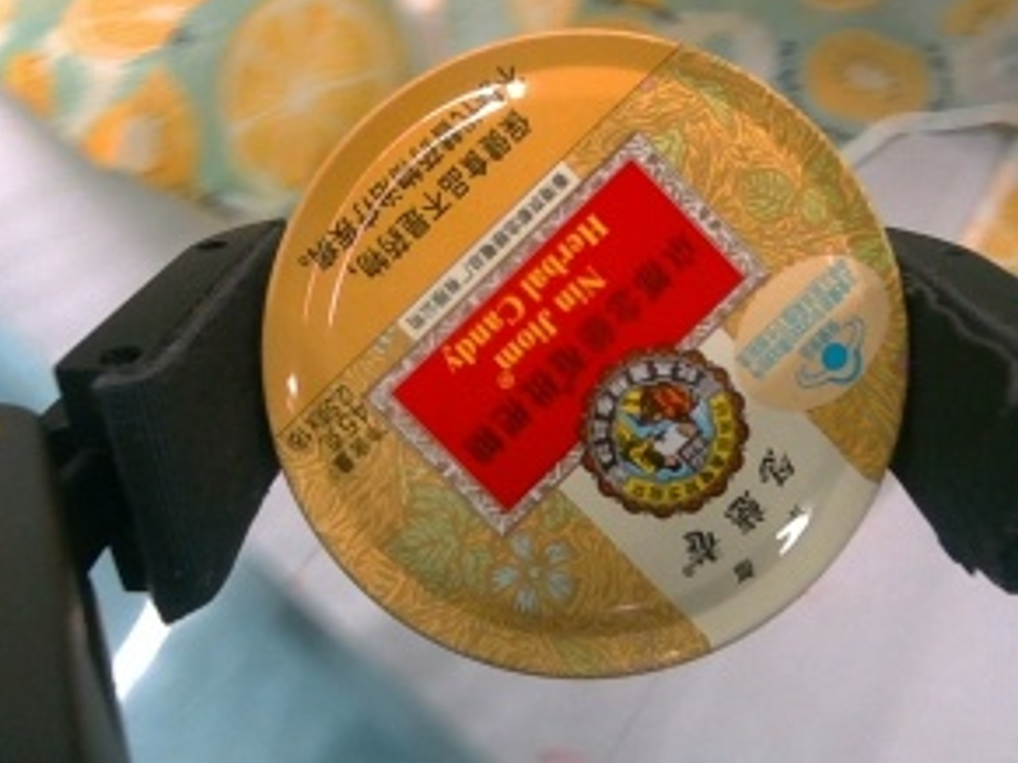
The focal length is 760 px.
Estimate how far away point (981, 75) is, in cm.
28.6
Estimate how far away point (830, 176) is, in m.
0.074
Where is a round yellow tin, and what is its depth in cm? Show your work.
Position in the image: (585, 323)
Edge pixels: (584, 33), (584, 673)
Span in the image = 673 - 33 = 640 px
Physical span: about 6.2 cm
Depth = focal length * physical span / span in the image = 760 * 6.2 / 640 = 7.4 cm
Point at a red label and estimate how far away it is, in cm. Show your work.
Position in the image: (627, 278)
Edge pixels: (449, 453), (688, 217)
Span in the image = sqrt((688 - 449)^2 + (453 - 217)^2) = 336 px
Physical span: about 3.2 cm
Depth = focal length * physical span / span in the image = 760 * 3.2 / 336 = 7.2 cm
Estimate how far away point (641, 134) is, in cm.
7.3
